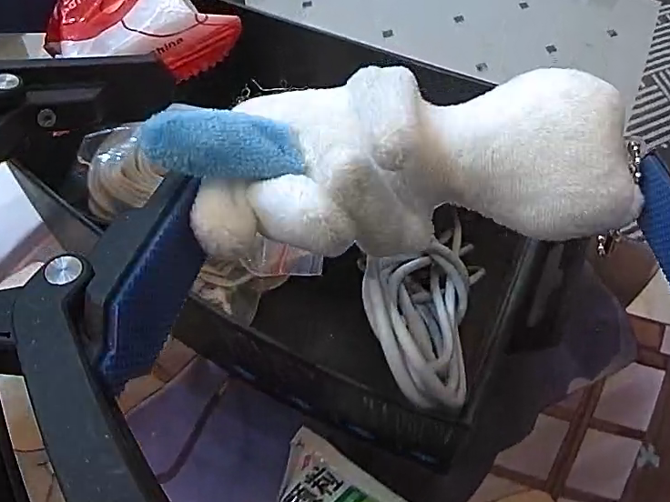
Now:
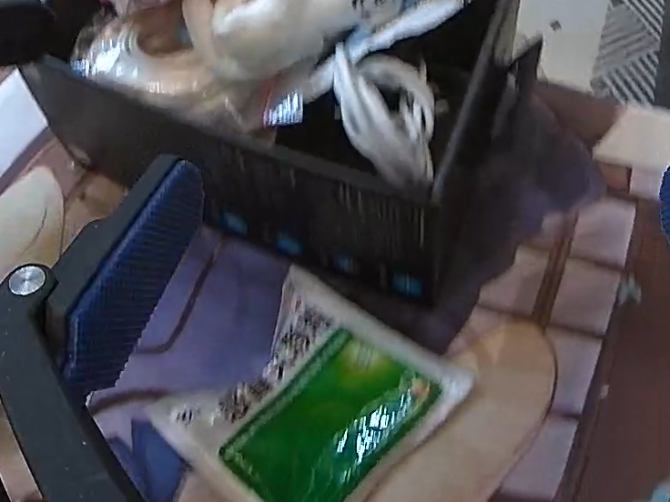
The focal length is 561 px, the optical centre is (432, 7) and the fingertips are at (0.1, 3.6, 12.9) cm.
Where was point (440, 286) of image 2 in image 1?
[456, 458]
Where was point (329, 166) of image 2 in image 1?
[353, 373]
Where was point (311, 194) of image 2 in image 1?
[331, 388]
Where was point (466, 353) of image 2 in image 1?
out of view
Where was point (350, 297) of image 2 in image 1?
[361, 462]
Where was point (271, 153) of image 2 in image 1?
[290, 350]
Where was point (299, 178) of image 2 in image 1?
[319, 375]
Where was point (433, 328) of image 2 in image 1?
[445, 488]
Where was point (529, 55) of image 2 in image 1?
[568, 244]
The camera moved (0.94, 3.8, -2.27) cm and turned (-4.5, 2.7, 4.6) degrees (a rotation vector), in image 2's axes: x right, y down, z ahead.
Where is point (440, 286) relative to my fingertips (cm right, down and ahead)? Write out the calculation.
Same point in image 1: (456, 458)
Lens distortion: too large to triangulate
Estimated depth ≈ 16.6 cm
Right of the camera ≈ 0.3 cm
Down from the camera ≈ 9.0 cm
From the fingertips = (right, down, depth) - fingertips = (0.3, 9.0, 16.6) - (0.1, 3.6, 12.9) = (0.2, 5.4, 3.7) cm
Between the fingers? no
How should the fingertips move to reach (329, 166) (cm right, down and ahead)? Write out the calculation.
Same point in image 1: (353, 373)
Lens distortion: too large to triangulate
Estimated depth ≈ 13.7 cm
Right of the camera ≈ -2.6 cm
Down from the camera ≈ 4.1 cm
From the fingertips = (right, down, depth) - fingertips = (-2.6, 4.1, 13.7) - (0.1, 3.6, 12.9) = (-2.7, 0.5, 0.8) cm
Between the fingers? maybe
